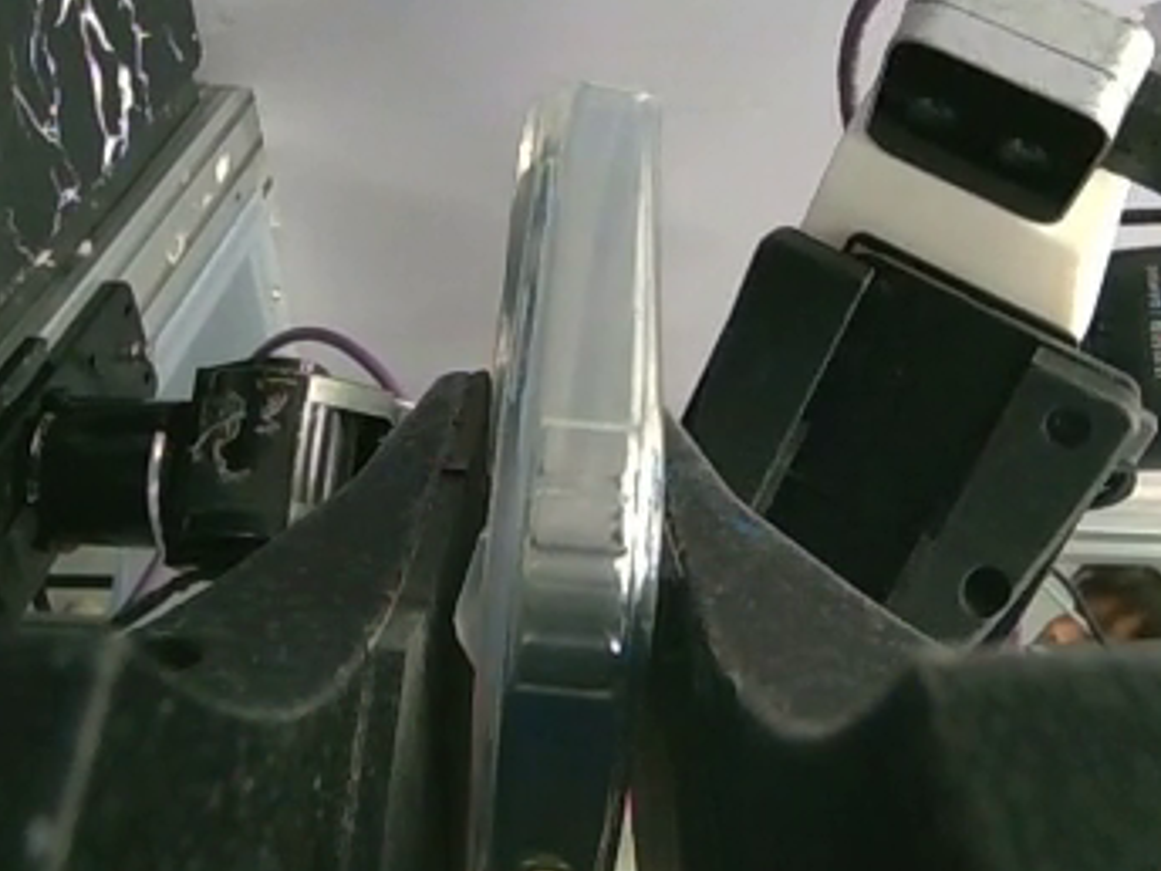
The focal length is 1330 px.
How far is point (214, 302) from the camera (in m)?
0.742
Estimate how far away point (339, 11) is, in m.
0.738
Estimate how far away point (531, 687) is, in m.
0.088
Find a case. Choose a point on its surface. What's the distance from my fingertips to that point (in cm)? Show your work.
Where the fingertips would meet: at (549, 412), depth ≈ 14.9 cm
Case: at (582, 278), depth ≈ 10.6 cm
Forward = object depth - fingertip depth = 10.6 - 14.9 = -4.3 cm
Right of the fingertips ≈ 0.3 cm
Down from the fingertips ≈ -1.6 cm
Straight-line distance = √(forward² + right² + down²) = √((-4.3)² + 0.3² + (-1.6)²) = 4.6 cm
